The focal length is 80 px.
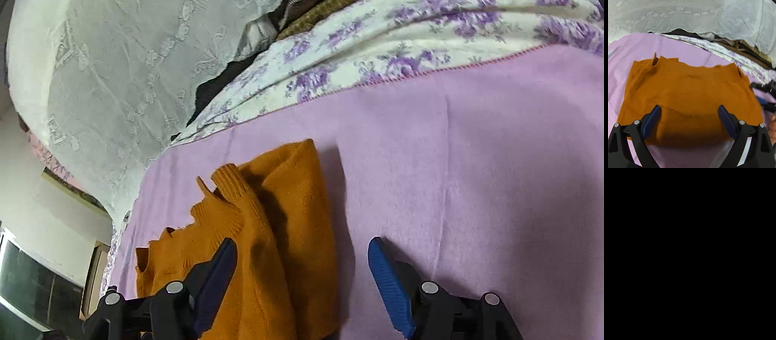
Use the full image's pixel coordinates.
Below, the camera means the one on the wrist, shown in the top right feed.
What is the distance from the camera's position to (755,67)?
1.058ft

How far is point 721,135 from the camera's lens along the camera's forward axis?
0.101m

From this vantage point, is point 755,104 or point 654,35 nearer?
point 755,104

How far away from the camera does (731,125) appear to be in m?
0.071

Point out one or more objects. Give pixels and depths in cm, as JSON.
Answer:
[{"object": "rust-orange ribbed knit sweater", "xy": [690, 98], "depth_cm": 13.3}]

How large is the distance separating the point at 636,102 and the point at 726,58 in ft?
1.169

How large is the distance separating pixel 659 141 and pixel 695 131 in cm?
5.5

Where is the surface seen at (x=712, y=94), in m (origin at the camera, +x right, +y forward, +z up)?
(0.039, 0.144, -0.020)

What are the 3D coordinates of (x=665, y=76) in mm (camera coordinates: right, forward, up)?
(-57, 165, 16)

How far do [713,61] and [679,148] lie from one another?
28.3 centimetres

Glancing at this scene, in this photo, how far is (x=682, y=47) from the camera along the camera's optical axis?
31.3 centimetres

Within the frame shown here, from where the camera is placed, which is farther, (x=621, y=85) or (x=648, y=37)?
(x=648, y=37)

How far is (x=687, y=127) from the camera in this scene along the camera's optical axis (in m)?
0.103

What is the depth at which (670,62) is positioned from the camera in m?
0.191

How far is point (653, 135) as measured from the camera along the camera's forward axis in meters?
0.085

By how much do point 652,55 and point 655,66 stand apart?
0.387 feet

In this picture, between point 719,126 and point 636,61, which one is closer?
point 719,126

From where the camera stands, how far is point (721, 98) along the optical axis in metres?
0.140
